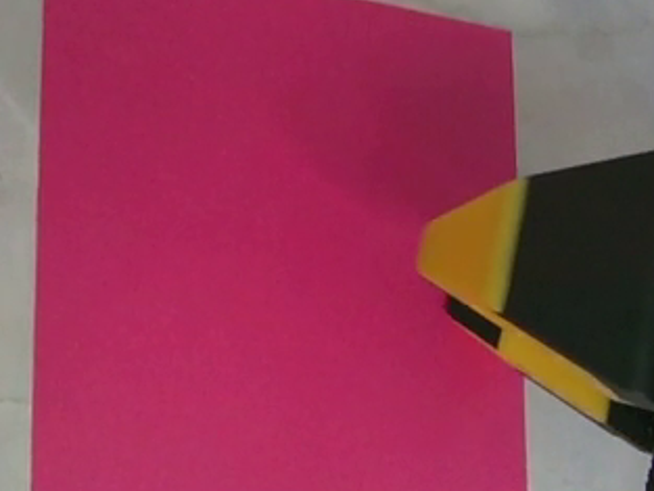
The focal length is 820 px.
the point at x=531, y=7 distance to camera: 33.4 cm
closest to lens, the point at x=362, y=61 or the point at x=216, y=483: The point at x=216, y=483
depth reading for the point at x=266, y=103: 25.3 cm
depth at the point at x=247, y=174: 24.9 cm
true distance the point at x=216, y=483 to the point at x=421, y=136: 13.6 cm
the point at x=421, y=136 z-depth: 29.5 cm
camera-to-point at x=201, y=308 distance: 23.8 cm
